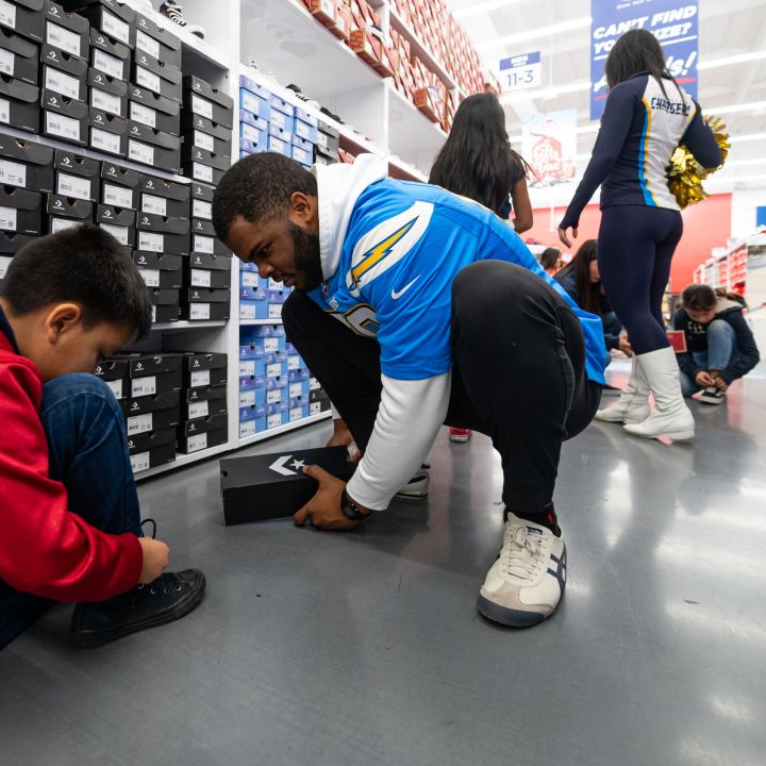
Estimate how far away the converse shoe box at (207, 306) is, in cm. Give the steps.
Edge pixels: (184, 303), (230, 303)
Actual size ≈ 14.4 cm
Size in the image = 230 - 184 = 46 px
Focal length ≈ 590 px
Distance from the camera = focal length * actual size / size in the image = 590 * 14.4 / 46 = 184.7 cm
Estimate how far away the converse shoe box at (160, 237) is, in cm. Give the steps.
Edge pixels: (136, 233), (190, 233)
Actual size ≈ 15.4 cm
Size in the image = 190 - 136 = 54 px
Distance from the camera = focal length * actual size / size in the image = 590 * 15.4 / 54 = 168.3 cm
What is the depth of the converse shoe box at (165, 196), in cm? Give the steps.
Edge pixels: (140, 196), (190, 196)
Actual size ≈ 14.6 cm
Size in the image = 190 - 140 = 50 px
Distance from the camera = focal length * actual size / size in the image = 590 * 14.6 / 50 = 172.3 cm
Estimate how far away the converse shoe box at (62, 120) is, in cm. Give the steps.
Edge pixels: (42, 90), (85, 145)
Actual size ≈ 16.8 cm
Size in the image = sqrt((85 - 42)^2 + (145 - 90)^2) = 70 px
Distance from the camera = focal length * actual size / size in the image = 590 * 16.8 / 70 = 141.6 cm
